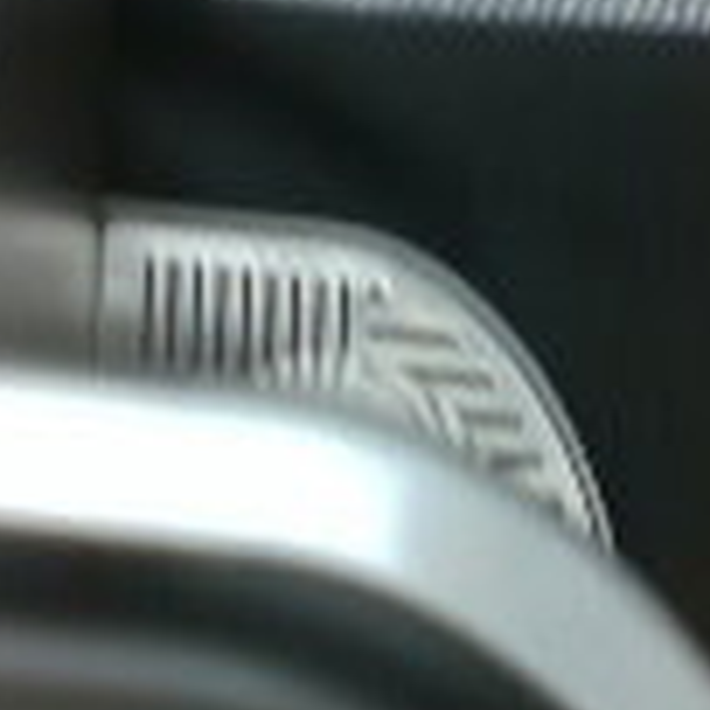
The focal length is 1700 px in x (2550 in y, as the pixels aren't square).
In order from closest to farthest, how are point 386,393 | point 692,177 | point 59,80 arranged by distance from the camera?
point 59,80
point 386,393
point 692,177

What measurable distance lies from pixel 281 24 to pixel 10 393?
0.957ft

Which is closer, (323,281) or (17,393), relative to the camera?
(17,393)

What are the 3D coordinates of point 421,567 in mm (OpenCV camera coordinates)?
(5, 10, 125)

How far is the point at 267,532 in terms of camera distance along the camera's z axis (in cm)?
12.6

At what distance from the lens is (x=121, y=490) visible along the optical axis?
126mm

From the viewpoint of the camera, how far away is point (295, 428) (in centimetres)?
12.7

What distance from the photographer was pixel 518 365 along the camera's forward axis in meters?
0.391

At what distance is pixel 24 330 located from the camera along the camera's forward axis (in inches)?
12.93

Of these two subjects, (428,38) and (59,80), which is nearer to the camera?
(59,80)

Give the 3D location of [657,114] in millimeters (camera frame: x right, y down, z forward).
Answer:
(74, -39, 413)

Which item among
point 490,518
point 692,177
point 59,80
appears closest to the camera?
point 490,518

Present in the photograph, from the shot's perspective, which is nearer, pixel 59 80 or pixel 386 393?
pixel 59 80

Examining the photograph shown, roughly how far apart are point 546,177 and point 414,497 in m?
0.293

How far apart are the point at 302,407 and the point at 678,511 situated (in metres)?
0.299

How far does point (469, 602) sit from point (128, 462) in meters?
0.026

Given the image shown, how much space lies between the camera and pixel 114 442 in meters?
0.127

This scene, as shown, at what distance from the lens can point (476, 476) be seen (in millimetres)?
126

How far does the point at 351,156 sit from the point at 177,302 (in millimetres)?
51

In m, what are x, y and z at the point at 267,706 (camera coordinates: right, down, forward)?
(-0.006, 0.016, 0.119)

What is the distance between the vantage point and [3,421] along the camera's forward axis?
127 millimetres

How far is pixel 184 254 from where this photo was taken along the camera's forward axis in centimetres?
39.3

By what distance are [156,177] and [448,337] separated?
0.250ft
